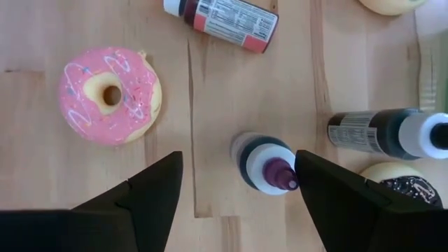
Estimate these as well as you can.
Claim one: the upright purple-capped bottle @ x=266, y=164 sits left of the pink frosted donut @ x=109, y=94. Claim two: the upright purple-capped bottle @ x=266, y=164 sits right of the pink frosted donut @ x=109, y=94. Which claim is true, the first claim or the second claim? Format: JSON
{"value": "the second claim"}

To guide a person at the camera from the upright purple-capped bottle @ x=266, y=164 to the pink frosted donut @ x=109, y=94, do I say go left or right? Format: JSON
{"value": "left"}

